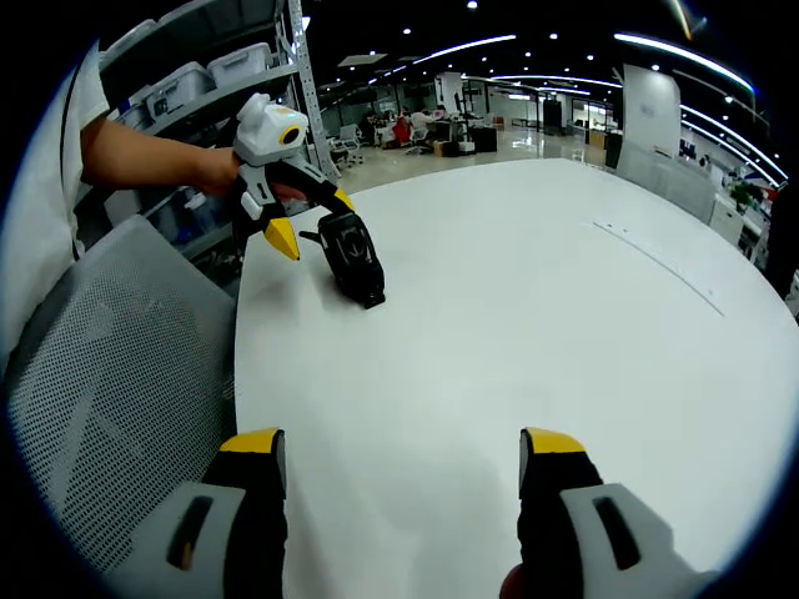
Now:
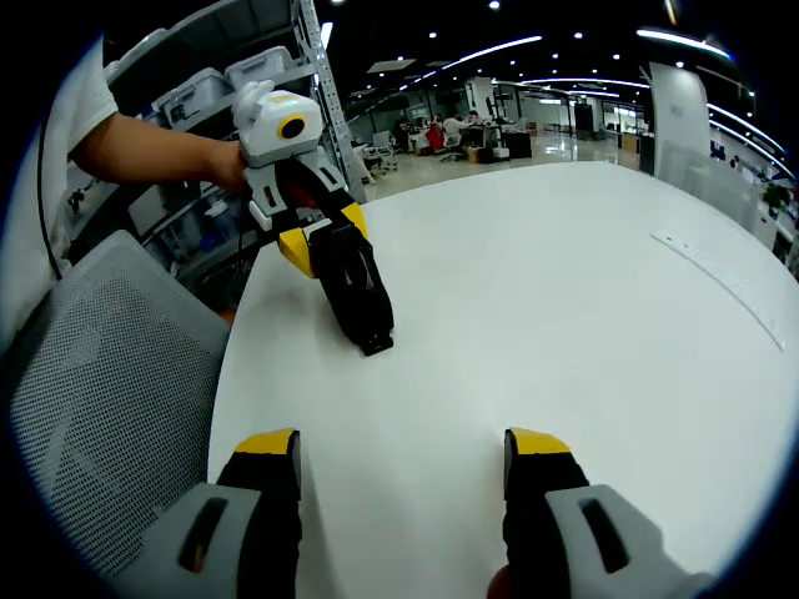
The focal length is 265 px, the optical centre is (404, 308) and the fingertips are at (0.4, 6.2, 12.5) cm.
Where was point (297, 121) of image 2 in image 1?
[295, 130]
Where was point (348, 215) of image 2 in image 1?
[348, 204]
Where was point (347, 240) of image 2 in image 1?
[351, 224]
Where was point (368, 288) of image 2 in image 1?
[368, 261]
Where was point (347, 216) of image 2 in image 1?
[348, 205]
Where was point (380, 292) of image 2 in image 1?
[376, 264]
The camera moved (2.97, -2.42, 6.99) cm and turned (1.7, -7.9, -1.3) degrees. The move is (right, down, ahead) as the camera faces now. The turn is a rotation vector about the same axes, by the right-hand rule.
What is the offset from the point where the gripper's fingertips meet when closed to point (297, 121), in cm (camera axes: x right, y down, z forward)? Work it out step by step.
In image 1: (295, 130)
Lens distortion: too large to triangulate
Depth ≈ 17.3 cm
Right of the camera ≈ -9.3 cm
Down from the camera ≈ -16.2 cm
From the fingertips = (right, down, depth) - fingertips = (-9.3, -16.2, 17.3) - (0.4, 6.2, 12.5) = (-9.7, -22.4, 4.8) cm
Would closing now pinch that exact spot? no
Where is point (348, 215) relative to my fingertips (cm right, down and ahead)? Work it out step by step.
In image 1: (348, 204)
Lens distortion: small
Without the rotation = (348, 204) rotated by (-1.7, 7.9, 1.3) degrees = (388, 214)
Disparity in x = 388 - 348 = 40 px
Pixels from centre = 388 - 404 = -16 px
Depth = (focal length · move right - pixels from centre · move ahead) / disparity = (265 · 2.97 - (-16) · 6.99) / 40 = (787.05 - (-111.84)) / 40 = 898.89 / 40 = 22.5 cm
Right of the camera ≈ -5.0 cm
Down from the camera ≈ -8.4 cm
From the fingertips = (right, down, depth) - fingertips = (-5.0, -8.4, 22.5) - (0.4, 6.2, 12.5) = (-5.4, -14.6, 10.0) cm
Would closing now pinch that exact spot? no
